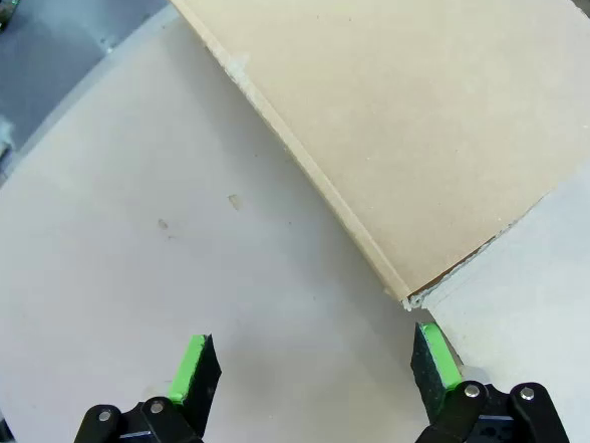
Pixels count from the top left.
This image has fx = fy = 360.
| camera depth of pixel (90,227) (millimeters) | 276 |
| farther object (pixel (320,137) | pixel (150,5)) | pixel (150,5) |
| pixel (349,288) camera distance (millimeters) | 235 |
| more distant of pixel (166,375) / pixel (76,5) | pixel (76,5) |
